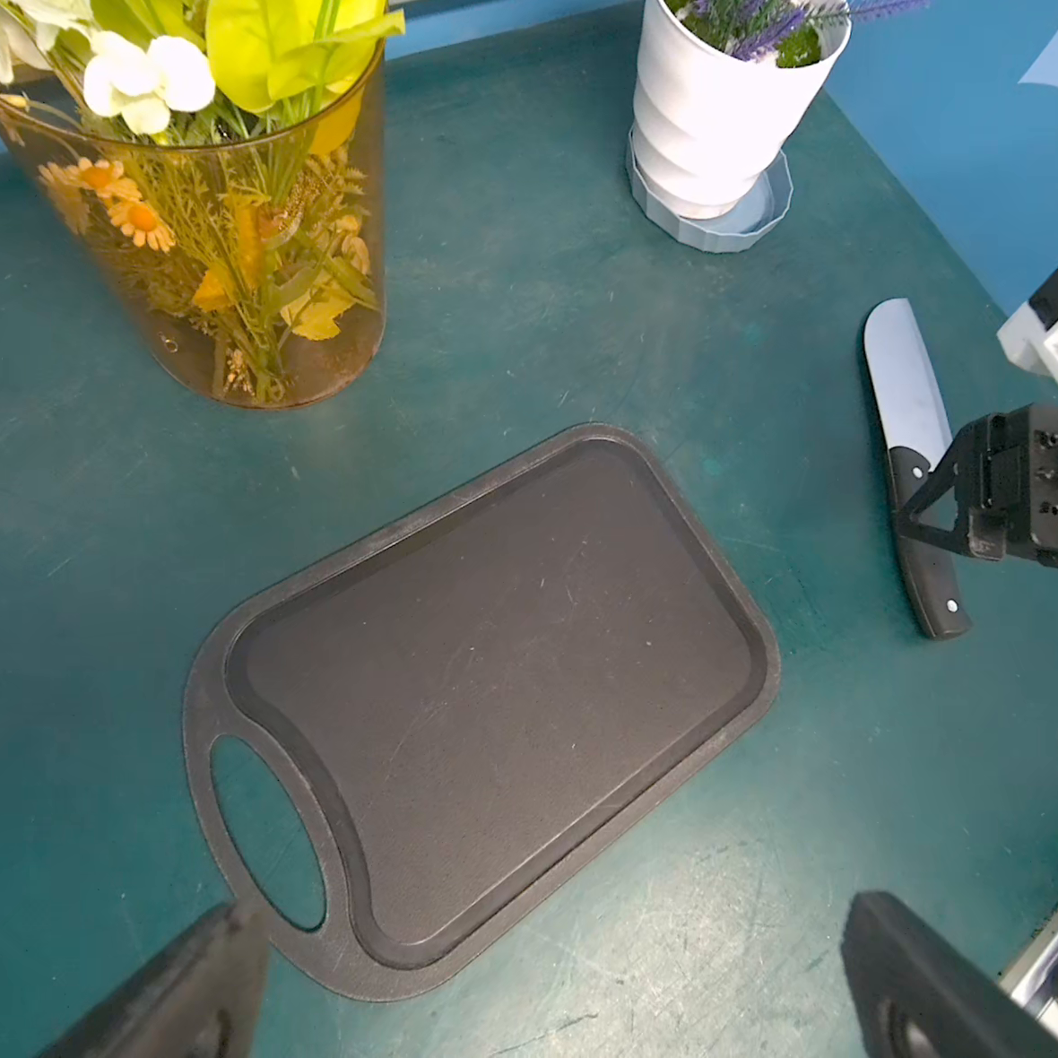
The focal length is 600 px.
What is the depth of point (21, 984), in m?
0.253
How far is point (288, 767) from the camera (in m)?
0.297
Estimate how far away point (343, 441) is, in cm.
35.2
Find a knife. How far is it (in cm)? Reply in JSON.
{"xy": [905, 383], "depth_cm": 44.6}
